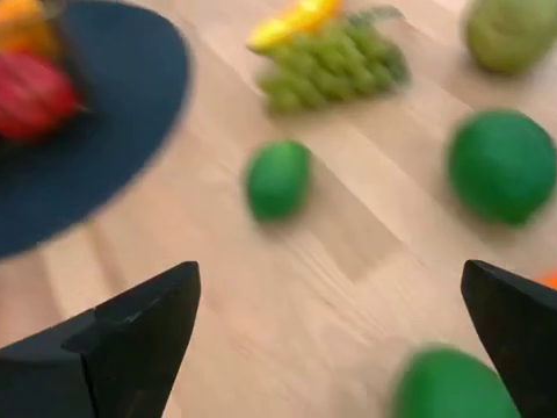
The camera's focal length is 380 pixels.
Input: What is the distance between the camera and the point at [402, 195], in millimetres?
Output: approximately 294 mm
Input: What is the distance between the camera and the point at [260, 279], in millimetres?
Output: approximately 274 mm
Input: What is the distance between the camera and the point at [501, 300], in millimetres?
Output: approximately 86 mm
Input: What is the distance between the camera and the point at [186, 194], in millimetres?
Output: approximately 323 mm
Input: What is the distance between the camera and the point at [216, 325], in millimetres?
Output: approximately 261 mm
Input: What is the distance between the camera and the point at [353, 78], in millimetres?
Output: approximately 334 mm
